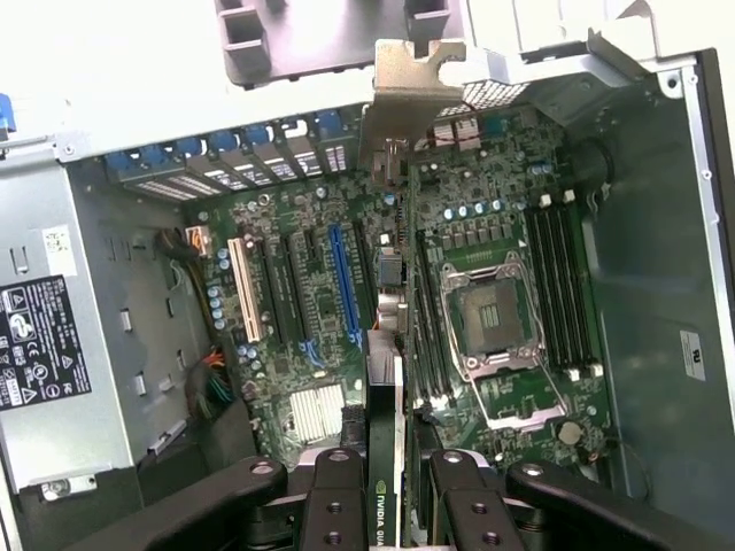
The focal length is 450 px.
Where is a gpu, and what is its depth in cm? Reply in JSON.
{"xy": [386, 442], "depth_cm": 12.8}
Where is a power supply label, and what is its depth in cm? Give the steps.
Pixel: (40, 342)
Opposite edges: (21, 284), (46, 401)
Apparent size = √((46 - 21)² + (401 - 284)²) = 120 px
Actual size ≈ 6.3 cm
Distance from the camera = focal length · actual size / apparent size = 450 · 6.3 / 120 = 23.6 cm
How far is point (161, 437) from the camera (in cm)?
27.4
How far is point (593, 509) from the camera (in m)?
0.086
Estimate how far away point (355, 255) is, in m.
0.382
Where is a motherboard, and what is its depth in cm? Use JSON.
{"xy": [304, 286], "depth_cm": 38.3}
